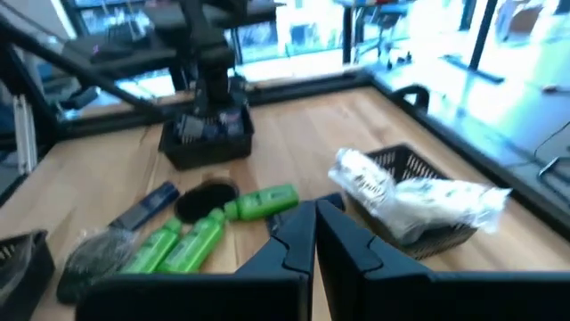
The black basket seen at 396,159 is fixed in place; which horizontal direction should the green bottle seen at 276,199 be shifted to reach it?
right
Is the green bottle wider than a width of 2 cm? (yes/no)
yes
